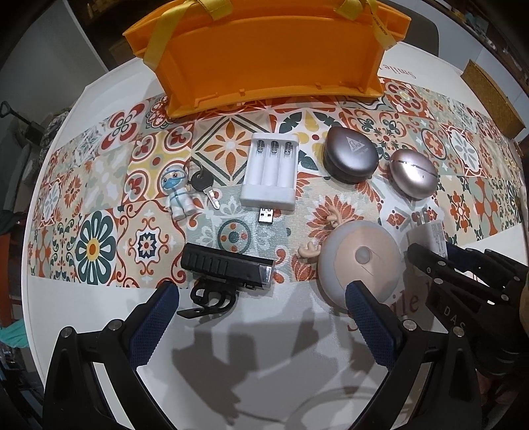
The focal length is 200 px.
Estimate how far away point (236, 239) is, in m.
0.175
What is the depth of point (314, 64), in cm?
17.0
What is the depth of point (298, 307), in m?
0.156
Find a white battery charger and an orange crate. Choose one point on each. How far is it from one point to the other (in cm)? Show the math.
White battery charger: at (268, 184), depth ≈ 18.0 cm
Orange crate: at (314, 62), depth ≈ 16.8 cm
Offset across the image ≈ 15.5 cm
Depth offset = 18.0 - 16.8 = 1.2 cm
Straight-line distance = √(offset across the image² + depth offset²) = √(15.5² + 1.2²) = 15.5 cm
